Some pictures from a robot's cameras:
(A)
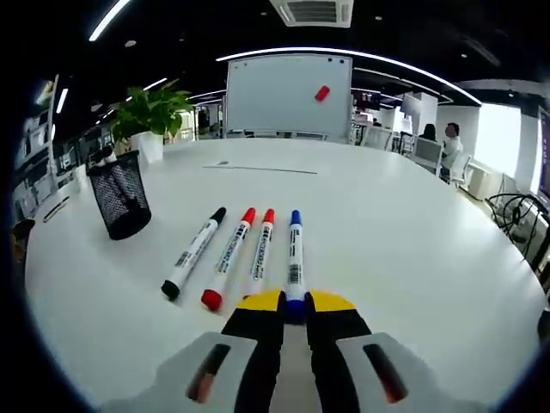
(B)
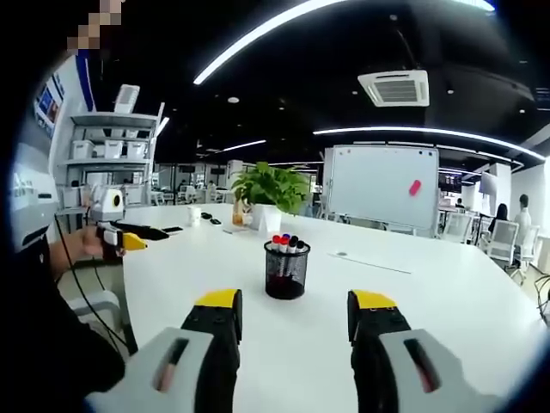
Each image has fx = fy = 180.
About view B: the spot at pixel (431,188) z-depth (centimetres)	98.0
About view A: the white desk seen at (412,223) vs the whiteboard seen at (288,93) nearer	white desk
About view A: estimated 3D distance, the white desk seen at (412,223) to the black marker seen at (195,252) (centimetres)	27.1
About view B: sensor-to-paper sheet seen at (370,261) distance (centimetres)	53.1
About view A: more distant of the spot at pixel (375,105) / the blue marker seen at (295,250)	spot at pixel (375,105)
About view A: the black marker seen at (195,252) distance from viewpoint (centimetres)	14.5
